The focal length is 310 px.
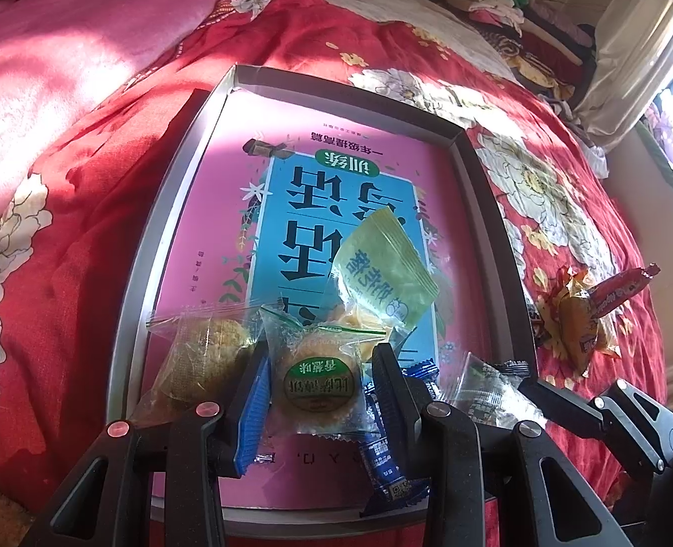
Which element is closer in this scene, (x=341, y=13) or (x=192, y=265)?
(x=192, y=265)

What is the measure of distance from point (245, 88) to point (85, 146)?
0.463ft

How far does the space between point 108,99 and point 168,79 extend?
0.192 feet

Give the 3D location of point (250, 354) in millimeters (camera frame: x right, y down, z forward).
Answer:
(-30, 29, 105)

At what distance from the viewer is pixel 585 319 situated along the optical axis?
0.192 meters

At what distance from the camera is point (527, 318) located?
17.6 cm

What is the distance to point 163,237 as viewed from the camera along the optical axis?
0.478 ft

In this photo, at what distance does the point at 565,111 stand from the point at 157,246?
185.0cm

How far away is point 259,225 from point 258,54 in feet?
0.761

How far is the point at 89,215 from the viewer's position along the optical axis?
0.156 m

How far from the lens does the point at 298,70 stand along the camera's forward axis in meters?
0.269

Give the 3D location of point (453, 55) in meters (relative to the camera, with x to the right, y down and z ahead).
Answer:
(0.230, -0.420, 0.459)

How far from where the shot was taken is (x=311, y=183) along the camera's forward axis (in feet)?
0.675

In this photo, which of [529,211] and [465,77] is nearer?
[529,211]

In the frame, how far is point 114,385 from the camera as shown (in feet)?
0.310

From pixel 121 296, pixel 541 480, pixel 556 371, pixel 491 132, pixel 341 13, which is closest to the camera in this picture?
pixel 541 480

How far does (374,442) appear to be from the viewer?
0.116 m

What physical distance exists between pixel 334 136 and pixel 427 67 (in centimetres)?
31.8

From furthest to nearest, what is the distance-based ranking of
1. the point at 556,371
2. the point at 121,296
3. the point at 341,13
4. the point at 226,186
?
the point at 341,13 → the point at 556,371 → the point at 226,186 → the point at 121,296

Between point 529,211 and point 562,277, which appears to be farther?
point 529,211

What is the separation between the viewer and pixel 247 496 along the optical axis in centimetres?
11.1

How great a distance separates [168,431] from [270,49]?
1.205 ft

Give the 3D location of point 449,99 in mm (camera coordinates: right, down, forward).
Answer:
(154, -235, 351)
